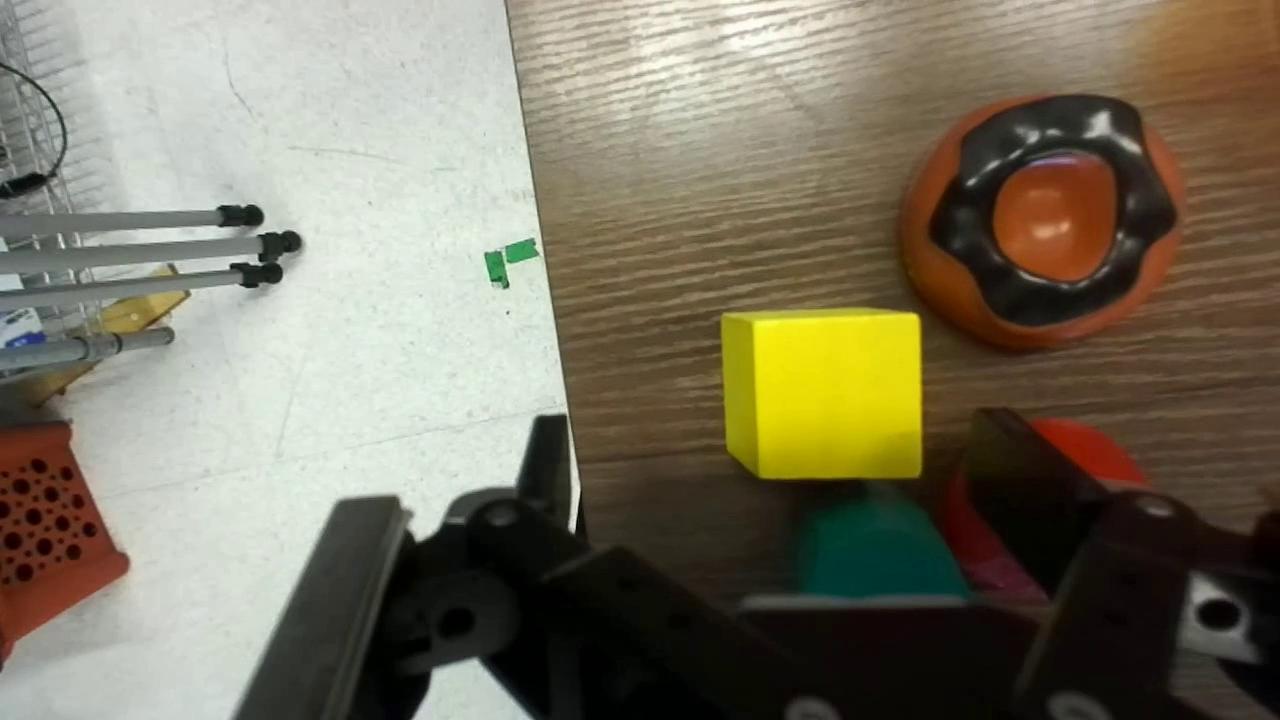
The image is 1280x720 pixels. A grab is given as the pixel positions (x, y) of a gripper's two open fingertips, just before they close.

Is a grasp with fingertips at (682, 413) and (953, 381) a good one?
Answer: Yes

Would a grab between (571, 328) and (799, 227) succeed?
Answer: No

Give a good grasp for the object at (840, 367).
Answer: [[688, 389], [948, 380]]

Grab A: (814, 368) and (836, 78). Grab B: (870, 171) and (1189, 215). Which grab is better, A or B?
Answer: B

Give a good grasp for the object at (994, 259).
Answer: [[999, 61], [1034, 386]]

